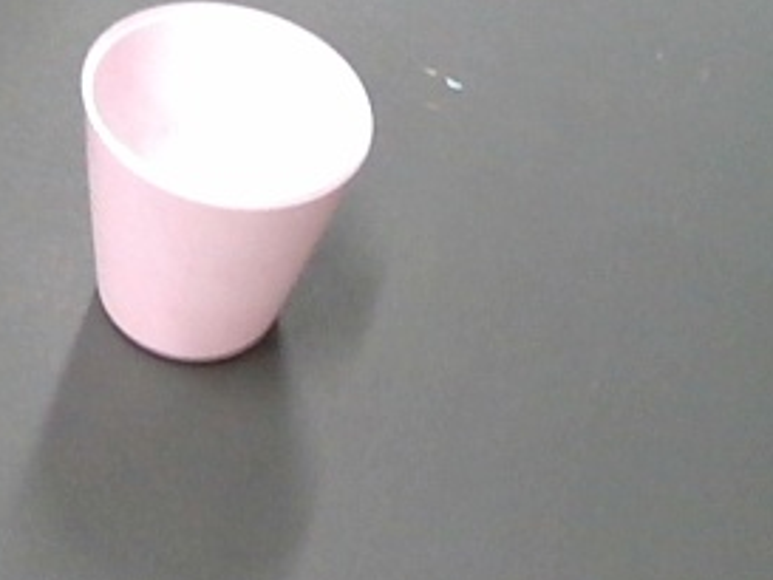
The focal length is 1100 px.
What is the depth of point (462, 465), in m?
0.32
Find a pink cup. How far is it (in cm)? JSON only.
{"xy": [225, 123], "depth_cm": 32.3}
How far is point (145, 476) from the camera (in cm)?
30.0
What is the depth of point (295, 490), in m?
0.31
